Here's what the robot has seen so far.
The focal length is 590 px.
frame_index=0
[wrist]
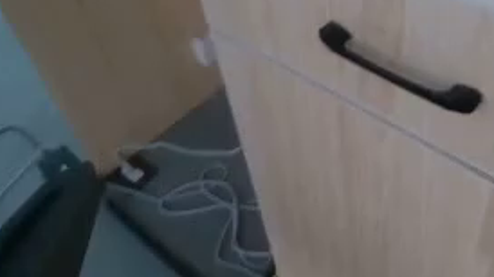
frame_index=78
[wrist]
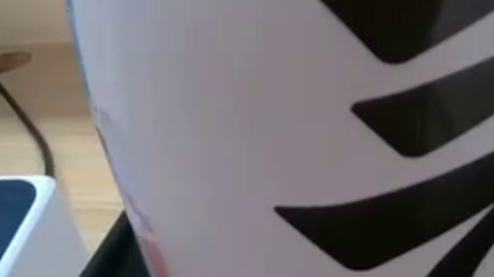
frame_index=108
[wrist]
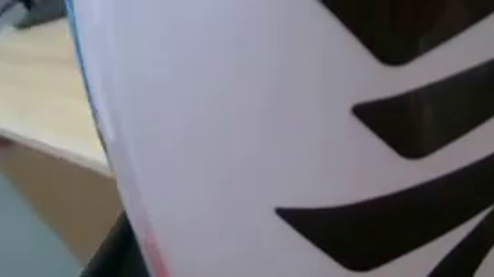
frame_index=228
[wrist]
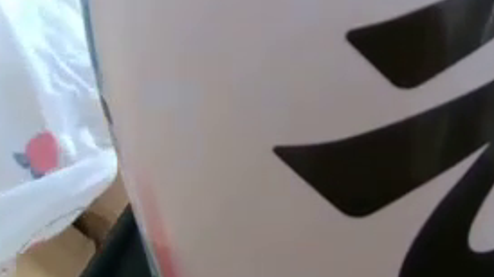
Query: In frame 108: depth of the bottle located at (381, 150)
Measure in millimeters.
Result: 56
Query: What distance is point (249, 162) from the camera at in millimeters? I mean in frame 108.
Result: 59
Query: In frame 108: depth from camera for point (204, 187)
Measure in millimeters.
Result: 62
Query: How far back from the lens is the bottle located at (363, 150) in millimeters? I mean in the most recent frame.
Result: 57
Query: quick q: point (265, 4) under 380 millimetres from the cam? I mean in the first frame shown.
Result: No
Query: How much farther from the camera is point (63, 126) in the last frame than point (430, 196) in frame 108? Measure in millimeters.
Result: 245
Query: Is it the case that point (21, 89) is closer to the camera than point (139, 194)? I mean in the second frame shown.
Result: No
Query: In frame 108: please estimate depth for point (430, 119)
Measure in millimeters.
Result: 55
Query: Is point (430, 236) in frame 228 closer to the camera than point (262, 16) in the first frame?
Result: Yes
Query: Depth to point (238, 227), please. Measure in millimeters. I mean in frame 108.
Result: 63
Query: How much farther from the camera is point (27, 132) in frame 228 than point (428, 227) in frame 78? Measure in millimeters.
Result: 292
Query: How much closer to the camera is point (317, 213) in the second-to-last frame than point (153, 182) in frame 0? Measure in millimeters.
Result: 1578
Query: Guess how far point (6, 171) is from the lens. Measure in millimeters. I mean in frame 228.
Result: 356
